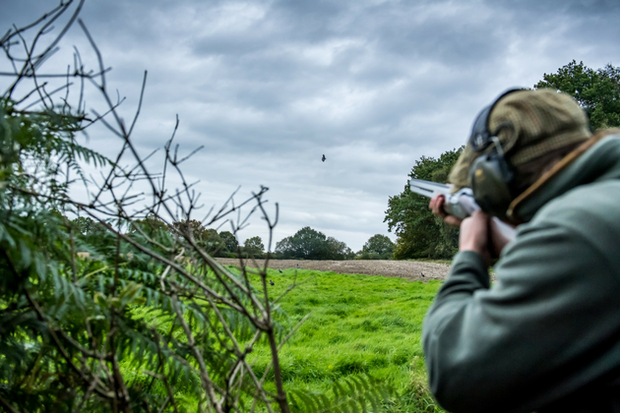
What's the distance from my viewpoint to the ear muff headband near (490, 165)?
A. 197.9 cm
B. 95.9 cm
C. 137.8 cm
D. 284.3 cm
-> B
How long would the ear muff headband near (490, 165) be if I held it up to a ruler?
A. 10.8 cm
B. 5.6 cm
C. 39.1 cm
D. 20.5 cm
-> D
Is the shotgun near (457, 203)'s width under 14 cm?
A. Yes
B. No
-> A
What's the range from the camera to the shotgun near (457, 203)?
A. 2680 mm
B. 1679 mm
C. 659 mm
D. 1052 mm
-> D
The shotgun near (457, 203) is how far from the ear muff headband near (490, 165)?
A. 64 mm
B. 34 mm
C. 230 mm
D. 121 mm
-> D
